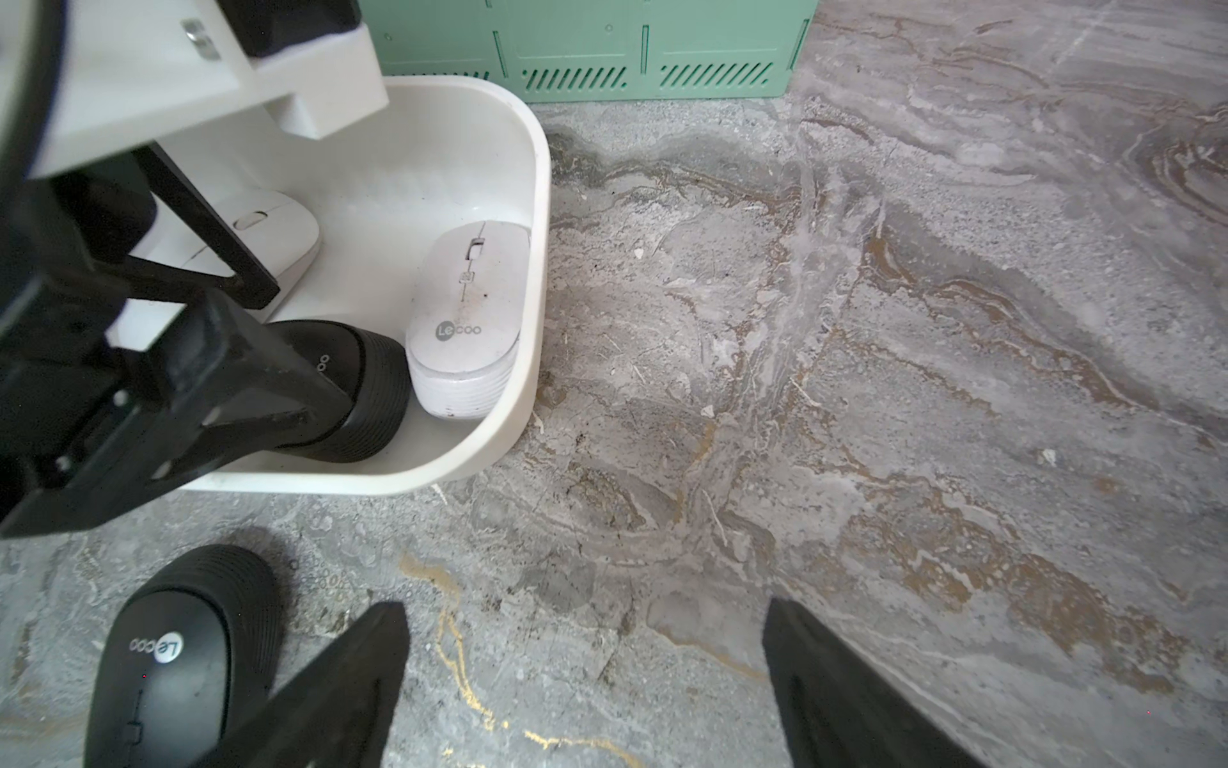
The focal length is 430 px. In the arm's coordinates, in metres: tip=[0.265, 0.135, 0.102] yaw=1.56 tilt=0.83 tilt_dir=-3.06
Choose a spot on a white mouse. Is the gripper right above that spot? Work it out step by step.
White mouse: pixel (462, 334)
Where the gripper would land: (613, 589)
Gap right in the picture: about -0.062 m
Gap up in the picture: about 0.096 m
Picture right, in the arm's axes = (cos(yaw), sin(yaw)) = (cos(1.56), sin(1.56)) = (0.011, 1.000)
Picture up, in the arm's axes = (-sin(yaw), cos(yaw)) = (-1.000, 0.011)
Move = gap right * picture right + gap up * picture up = -0.062 * (0.011, 1.000) + 0.096 * (-1.000, 0.011) = (-0.097, -0.061) m
New position = tip + move = (0.265, 0.135) + (-0.097, -0.061) = (0.168, 0.074) m
Length of the move = sqrt((-0.097)^2 + (-0.061)^2) = 0.115 m
Lined up (within 0.02 m)? 0.115 >= 0.02, so no
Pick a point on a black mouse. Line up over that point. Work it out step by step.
Black mouse: pixel (189, 654)
Where the gripper would land: (613, 589)
Gap right in the picture: about -0.159 m
Gap up in the picture: about -0.021 m
Picture right, in the arm's axes = (cos(yaw), sin(yaw)) = (cos(1.56), sin(1.56)) = (0.011, 1.000)
Picture up, in the arm's axes = (-sin(yaw), cos(yaw)) = (-1.000, 0.011)
Move = gap right * picture right + gap up * picture up = -0.159 * (0.011, 1.000) + (-0.021) * (-1.000, 0.011) = (0.019, -0.159) m
New position = tip + move = (0.265, 0.135) + (0.019, -0.159) = (0.284, -0.024) m
Length of the move = sqrt(0.019^2 + (-0.159)^2) = 0.160 m
Lined up already (within 0.02 m)? 0.160 >= 0.02, so no
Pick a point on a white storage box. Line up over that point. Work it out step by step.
White storage box: pixel (441, 164)
Where the gripper would land: (613, 589)
Gap right in the picture: about -0.085 m
Gap up in the picture: about 0.190 m
Picture right, in the arm's axes = (cos(yaw), sin(yaw)) = (cos(1.56), sin(1.56)) = (0.011, 1.000)
Picture up, in the arm's axes = (-sin(yaw), cos(yaw)) = (-1.000, 0.011)
Move = gap right * picture right + gap up * picture up = -0.085 * (0.011, 1.000) + 0.190 * (-1.000, 0.011) = (-0.191, -0.083) m
New position = tip + move = (0.265, 0.135) + (-0.191, -0.083) = (0.074, 0.052) m
Length of the move = sqrt((-0.191)^2 + (-0.083)^2) = 0.208 m
Lined up already (within 0.02 m)? 0.208 >= 0.02, so no
